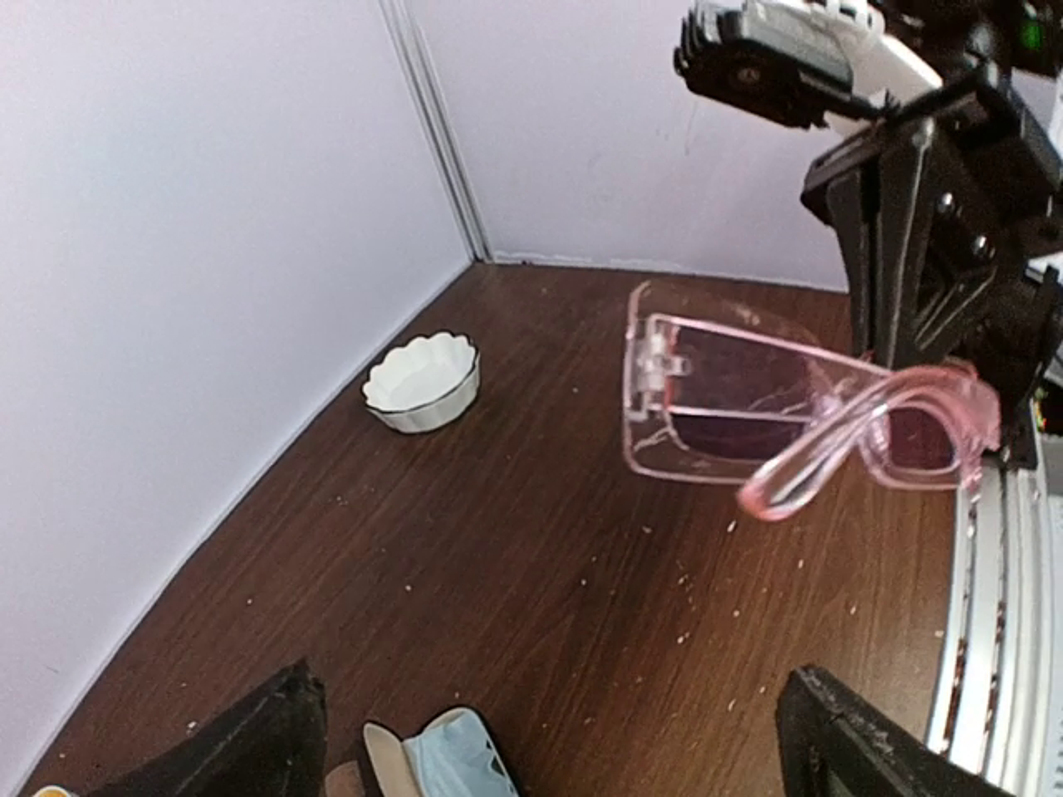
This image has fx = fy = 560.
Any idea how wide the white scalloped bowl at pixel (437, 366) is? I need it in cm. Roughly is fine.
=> approx. 13 cm
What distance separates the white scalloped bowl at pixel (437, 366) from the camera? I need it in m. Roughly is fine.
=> approx. 0.66 m
